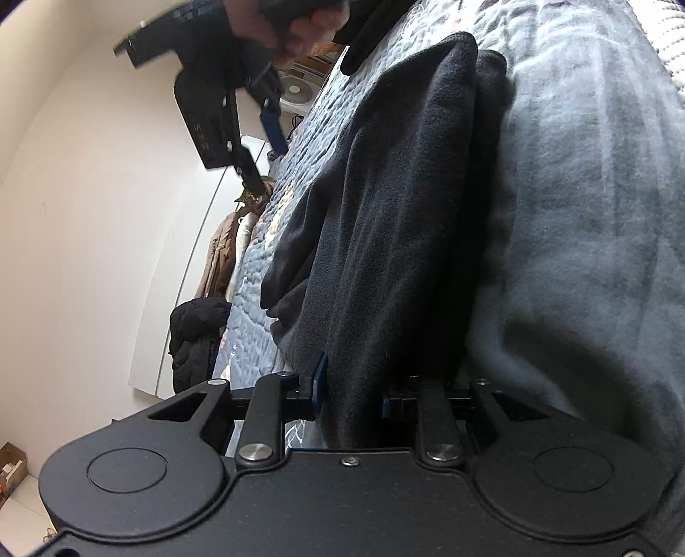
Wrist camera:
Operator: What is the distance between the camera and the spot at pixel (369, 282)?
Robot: about 12.5 centimetres
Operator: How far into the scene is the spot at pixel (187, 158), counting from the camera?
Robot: about 169.5 centimetres
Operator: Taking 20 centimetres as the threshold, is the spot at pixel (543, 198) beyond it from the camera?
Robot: no
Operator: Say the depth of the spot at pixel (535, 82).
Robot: about 11.4 centimetres
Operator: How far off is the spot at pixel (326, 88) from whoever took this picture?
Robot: about 98.7 centimetres
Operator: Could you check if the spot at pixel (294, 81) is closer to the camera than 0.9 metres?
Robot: no
